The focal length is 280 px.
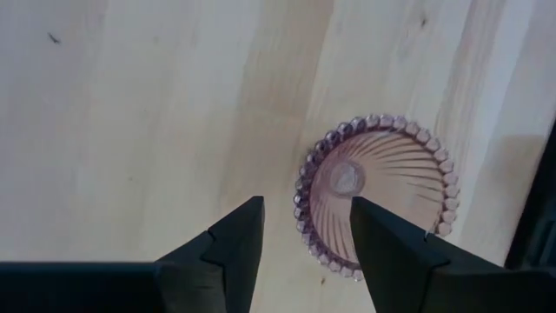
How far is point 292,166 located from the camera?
0.20 meters

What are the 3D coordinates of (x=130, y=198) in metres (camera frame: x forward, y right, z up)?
(0.195, -0.105, -0.027)

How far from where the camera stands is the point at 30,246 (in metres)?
0.19

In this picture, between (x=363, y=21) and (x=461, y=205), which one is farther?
(x=461, y=205)

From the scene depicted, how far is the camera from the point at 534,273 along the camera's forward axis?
0.121 ft

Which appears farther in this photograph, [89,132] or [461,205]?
[461,205]

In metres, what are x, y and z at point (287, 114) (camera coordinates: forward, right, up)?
(0.197, 0.005, 0.031)

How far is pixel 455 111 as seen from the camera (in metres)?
0.21

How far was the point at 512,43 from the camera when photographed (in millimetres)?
203

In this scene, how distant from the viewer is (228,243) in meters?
0.07

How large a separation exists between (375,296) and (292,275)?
0.447ft

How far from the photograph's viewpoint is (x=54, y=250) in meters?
0.20

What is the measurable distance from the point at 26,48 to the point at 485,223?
1.144 ft

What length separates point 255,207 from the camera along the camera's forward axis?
0.304ft

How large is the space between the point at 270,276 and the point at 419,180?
5.20 inches

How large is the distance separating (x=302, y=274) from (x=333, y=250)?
0.10m

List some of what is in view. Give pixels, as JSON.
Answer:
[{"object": "pink candle stick holder", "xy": [375, 193]}]
